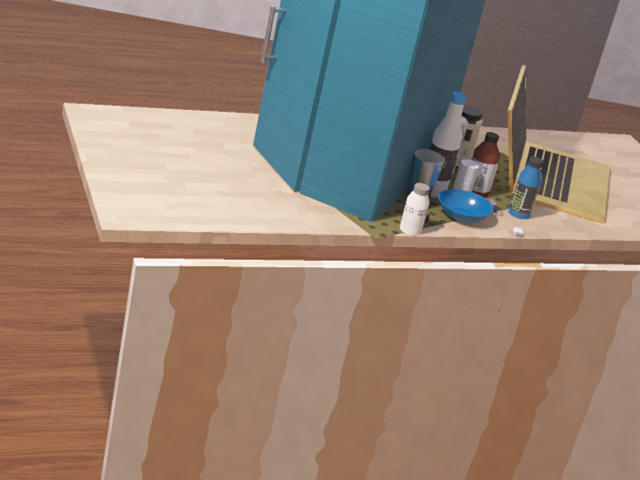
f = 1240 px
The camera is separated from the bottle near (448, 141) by 2.63 m.
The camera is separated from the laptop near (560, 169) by 2.93 m.
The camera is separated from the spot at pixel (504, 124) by 4.45 m.
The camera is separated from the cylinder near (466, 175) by 2.67 m.
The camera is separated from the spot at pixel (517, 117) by 2.81 m.
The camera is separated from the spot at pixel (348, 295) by 2.14 m.
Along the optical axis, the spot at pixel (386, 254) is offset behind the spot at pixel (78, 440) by 1.17 m.
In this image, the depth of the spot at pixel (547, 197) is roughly 2.78 m.
